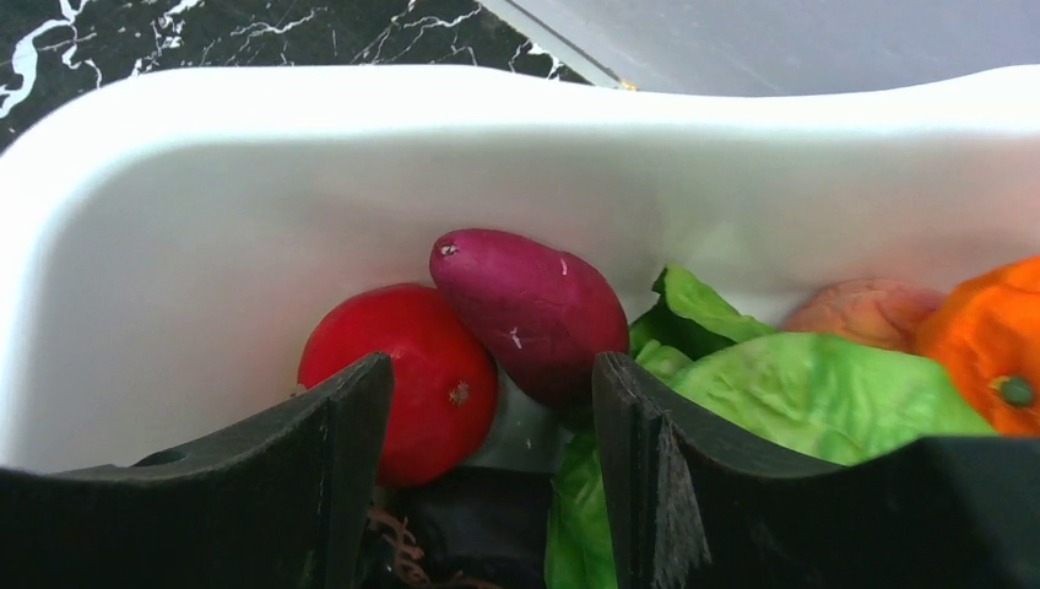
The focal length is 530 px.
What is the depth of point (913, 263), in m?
0.17
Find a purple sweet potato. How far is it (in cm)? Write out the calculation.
Pixel: (532, 300)
Opposite edges: (484, 345), (583, 261)
Apparent size = √((583 - 484)² + (345 - 261)²) = 130 px
Actual size ≈ 4.0 cm
Distance from the camera = focal length × actual size / apparent size = 530 × 4.0 / 130 = 16.3 cm
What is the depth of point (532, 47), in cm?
27.7
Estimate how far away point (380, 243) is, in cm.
15.4
